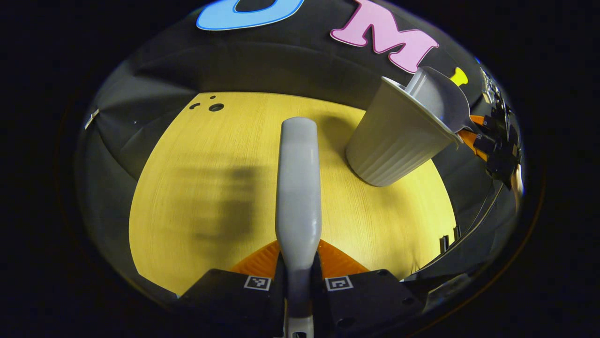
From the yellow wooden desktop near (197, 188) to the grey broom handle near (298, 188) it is 11 inches.
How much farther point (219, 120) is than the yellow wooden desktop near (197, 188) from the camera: 5 inches.
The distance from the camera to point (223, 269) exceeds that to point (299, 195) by 3 inches.
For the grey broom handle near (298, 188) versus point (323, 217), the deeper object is point (323, 217).
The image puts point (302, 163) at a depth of 5 inches.
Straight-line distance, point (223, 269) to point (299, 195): 9 inches.
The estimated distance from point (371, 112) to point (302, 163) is 10 inches.
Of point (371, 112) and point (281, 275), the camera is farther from point (371, 112).
